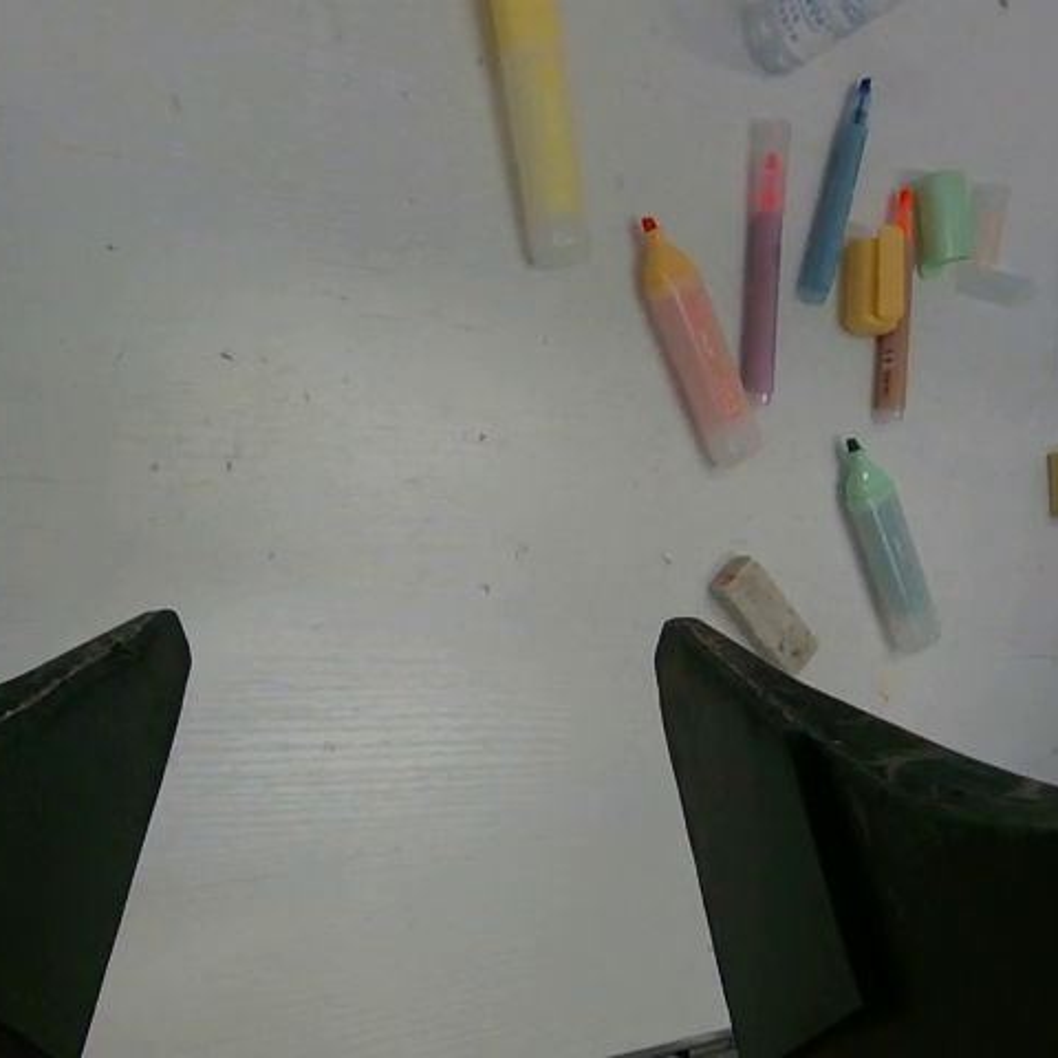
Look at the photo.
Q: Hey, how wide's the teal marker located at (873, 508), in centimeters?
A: 2.4 cm.
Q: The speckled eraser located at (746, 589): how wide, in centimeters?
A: 2.3 cm.
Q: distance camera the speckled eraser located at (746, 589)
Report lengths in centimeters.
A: 35.4 cm.
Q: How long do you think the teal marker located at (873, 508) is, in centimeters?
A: 10.4 cm.
